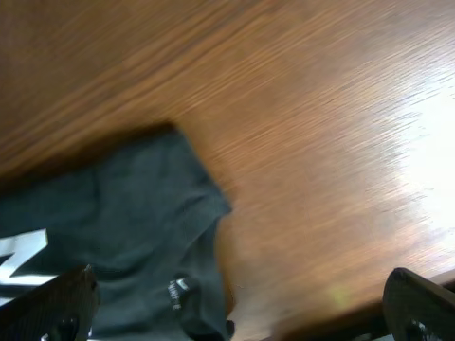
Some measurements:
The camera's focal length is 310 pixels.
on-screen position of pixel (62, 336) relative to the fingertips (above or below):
below
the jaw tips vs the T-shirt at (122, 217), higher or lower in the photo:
lower
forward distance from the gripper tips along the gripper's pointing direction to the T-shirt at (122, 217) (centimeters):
16
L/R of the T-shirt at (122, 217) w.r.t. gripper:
left
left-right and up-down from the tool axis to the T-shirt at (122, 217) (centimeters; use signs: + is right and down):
[-11, 8]
